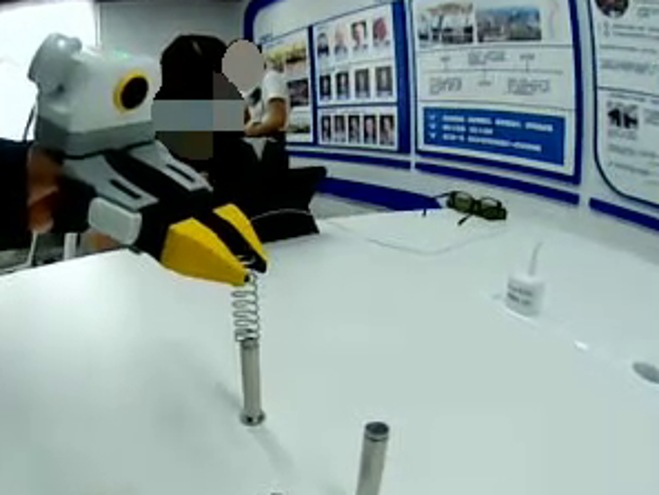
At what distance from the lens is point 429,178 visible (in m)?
2.978

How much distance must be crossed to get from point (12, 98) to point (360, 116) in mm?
3147

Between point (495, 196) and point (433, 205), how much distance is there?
1.679 feet

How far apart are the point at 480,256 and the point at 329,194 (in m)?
3.250

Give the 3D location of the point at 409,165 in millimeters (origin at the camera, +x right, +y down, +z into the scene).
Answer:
(541, -559, 3095)

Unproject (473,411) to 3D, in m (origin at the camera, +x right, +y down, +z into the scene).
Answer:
(0.105, 0.109, 0.306)

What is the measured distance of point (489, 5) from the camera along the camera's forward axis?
7.428ft

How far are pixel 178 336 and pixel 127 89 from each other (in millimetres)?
238

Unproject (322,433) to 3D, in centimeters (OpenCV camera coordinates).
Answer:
(-0.2, 11.5, 27.6)

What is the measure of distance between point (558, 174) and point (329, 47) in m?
2.148

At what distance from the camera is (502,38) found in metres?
2.253

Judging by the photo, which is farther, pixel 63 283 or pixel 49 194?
pixel 63 283

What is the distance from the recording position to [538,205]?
90.90 inches

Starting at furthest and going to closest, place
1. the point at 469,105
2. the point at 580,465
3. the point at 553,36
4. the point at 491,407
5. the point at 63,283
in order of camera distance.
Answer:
the point at 469,105
the point at 553,36
the point at 63,283
the point at 491,407
the point at 580,465

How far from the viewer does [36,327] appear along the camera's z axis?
0.421 metres

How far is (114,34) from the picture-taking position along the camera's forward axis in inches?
158.32

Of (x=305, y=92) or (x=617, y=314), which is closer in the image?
(x=617, y=314)

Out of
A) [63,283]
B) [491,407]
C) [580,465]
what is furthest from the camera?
[63,283]

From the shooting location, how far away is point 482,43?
2375 millimetres

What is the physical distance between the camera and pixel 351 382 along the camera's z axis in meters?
0.339

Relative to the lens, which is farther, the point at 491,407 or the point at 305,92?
the point at 305,92

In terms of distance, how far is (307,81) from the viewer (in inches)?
154.38

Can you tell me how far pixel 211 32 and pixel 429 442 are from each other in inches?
202.27
